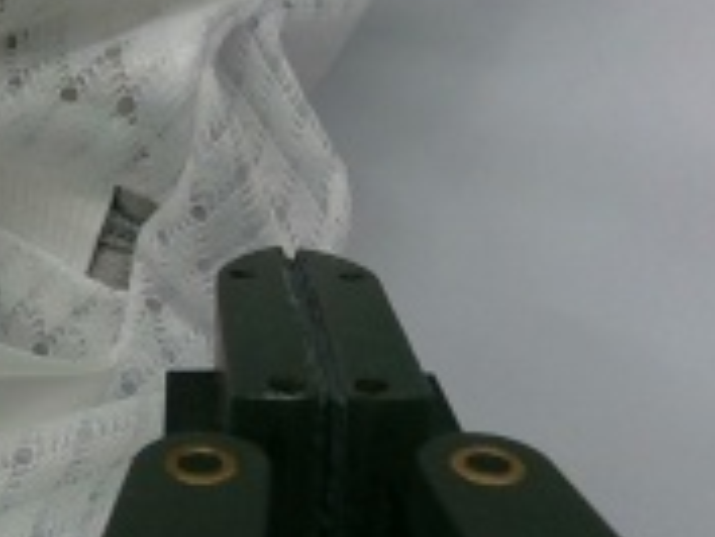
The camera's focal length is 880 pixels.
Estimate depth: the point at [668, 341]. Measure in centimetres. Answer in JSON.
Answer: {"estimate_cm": 16.5}
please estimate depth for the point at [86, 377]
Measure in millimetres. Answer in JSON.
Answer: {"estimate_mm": 139}
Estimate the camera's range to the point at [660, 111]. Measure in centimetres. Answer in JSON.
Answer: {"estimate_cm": 19.5}
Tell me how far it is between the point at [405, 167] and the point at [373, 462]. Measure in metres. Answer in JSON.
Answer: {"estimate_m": 0.109}
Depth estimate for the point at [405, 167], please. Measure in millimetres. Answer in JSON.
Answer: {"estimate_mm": 182}
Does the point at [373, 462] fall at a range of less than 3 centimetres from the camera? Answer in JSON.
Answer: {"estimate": false}
